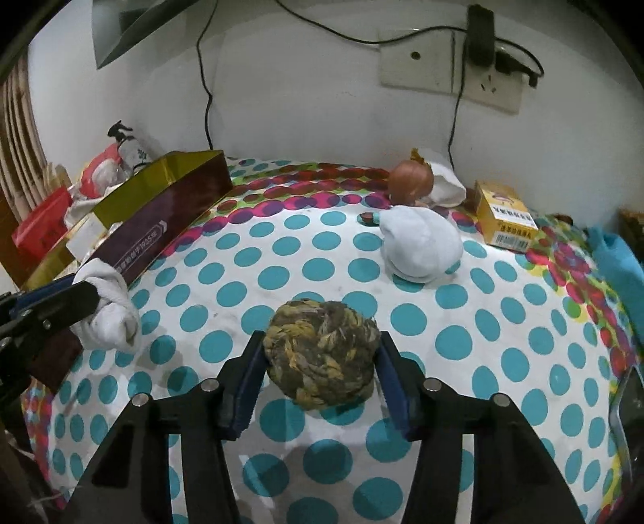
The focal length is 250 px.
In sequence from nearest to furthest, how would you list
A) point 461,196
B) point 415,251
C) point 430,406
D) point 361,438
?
point 430,406 < point 361,438 < point 415,251 < point 461,196

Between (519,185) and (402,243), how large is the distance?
245mm

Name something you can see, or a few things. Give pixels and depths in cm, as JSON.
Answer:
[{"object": "dotted cloth", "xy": [282, 250], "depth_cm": 20.7}, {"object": "pale blue sock ball", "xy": [421, 250], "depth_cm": 14.9}, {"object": "brown round-headed figurine", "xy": [410, 179], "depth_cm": 18.3}, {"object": "camo-coloured sock ball", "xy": [320, 359], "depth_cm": 9.4}, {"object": "yellow carton", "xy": [505, 217], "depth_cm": 17.3}]

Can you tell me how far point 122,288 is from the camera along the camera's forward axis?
11.2 cm

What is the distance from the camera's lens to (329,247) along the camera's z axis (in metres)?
0.206

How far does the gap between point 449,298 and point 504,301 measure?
4.9 centimetres

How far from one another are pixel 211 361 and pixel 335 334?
0.093 metres

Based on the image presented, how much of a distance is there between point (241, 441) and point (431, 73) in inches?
14.45

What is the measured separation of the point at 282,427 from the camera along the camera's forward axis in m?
0.113

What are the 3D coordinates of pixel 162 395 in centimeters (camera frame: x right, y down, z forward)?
(-10.4, 7.9, 12.3)

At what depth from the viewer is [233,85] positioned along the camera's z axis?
0.286m

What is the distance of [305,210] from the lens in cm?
24.8

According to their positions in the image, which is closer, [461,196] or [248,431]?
[248,431]

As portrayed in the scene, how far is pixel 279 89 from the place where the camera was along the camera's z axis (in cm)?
27.5

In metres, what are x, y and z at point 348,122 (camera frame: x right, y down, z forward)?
(0.036, -0.200, 0.282)

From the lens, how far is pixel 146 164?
0.407 meters

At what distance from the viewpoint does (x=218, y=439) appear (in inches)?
2.19
